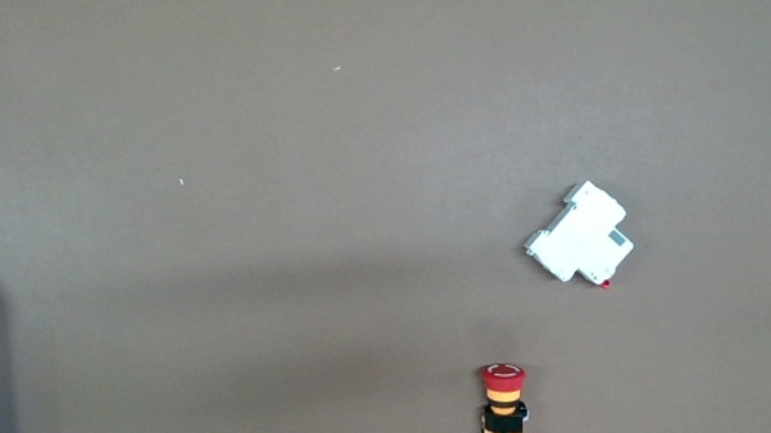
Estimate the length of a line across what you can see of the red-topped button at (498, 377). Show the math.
Actual span ~ 3.5 cm
Edge pixels: (483, 377), (525, 377)
Span in the image = 525 - 483 = 42 px
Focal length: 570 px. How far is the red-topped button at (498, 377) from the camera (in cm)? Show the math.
Depth = focal length * actual span / span in the image = 570 * 3.5 / 42 = 47.5 cm
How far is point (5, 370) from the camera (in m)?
0.515
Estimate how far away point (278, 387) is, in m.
0.519
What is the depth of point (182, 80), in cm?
48.5
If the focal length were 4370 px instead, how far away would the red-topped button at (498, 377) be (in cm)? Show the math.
Depth = focal length * actual span / span in the image = 4370 * 3.5 / 42 = 364.2 cm
